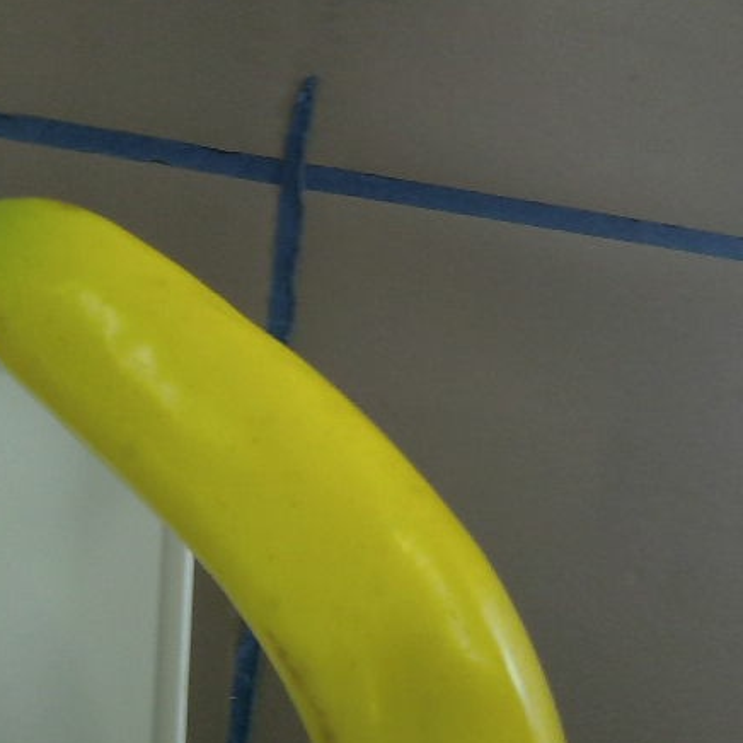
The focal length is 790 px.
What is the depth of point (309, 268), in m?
0.29
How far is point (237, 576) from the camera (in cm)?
12.2
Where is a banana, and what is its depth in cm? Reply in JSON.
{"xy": [385, 624], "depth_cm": 11.5}
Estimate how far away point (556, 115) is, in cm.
32.0
